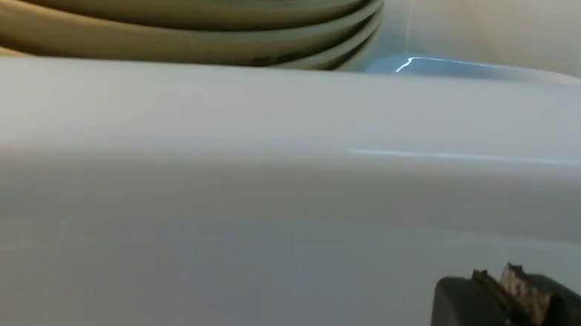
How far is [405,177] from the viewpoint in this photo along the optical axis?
0.413 feet

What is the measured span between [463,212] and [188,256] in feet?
0.22

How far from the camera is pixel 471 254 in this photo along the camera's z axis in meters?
0.16

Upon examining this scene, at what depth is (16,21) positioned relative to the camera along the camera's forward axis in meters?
0.20

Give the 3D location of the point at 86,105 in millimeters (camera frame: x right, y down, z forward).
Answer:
(-40, -11, 127)

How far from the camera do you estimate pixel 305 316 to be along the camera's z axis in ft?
0.62

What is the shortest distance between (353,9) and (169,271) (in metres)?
0.12

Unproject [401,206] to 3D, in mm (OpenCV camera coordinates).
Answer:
(22, 8, 133)

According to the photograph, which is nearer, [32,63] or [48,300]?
[32,63]

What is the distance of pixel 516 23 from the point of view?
0.44 m

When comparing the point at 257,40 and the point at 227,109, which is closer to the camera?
the point at 227,109

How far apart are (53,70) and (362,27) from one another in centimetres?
14.2

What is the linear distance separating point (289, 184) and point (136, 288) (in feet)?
0.23

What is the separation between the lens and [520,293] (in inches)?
4.31

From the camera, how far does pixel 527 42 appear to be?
0.43m

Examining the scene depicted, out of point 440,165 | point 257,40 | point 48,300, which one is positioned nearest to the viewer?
point 440,165

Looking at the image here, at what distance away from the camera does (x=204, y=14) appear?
203mm

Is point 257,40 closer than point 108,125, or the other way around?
point 108,125

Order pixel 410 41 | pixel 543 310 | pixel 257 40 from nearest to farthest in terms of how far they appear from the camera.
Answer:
pixel 543 310 → pixel 257 40 → pixel 410 41

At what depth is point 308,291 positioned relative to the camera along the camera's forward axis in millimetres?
178

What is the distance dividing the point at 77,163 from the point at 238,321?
0.278 ft

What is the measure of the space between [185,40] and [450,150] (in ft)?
0.35

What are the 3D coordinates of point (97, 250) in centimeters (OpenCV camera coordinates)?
(-4.7, 2.1, 16.0)
